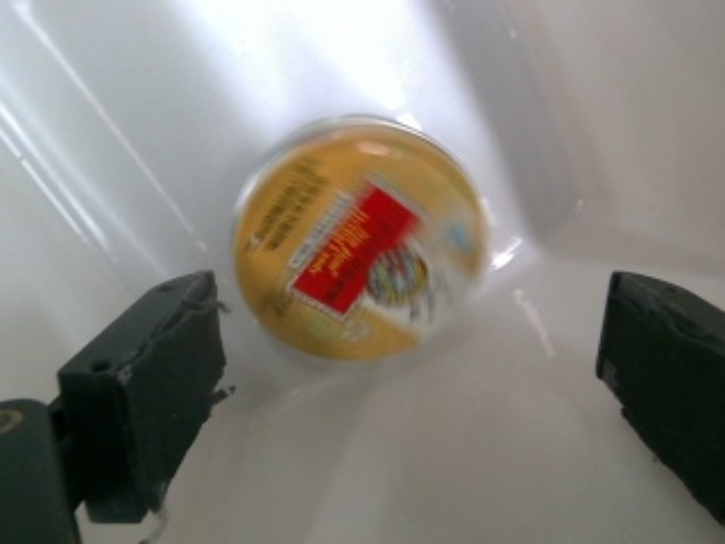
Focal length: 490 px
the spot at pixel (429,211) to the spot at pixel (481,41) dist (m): 0.058
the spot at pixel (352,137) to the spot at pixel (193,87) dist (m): 0.051
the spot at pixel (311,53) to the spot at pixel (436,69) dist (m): 0.040
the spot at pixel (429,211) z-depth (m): 0.150
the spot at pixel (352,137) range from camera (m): 0.142
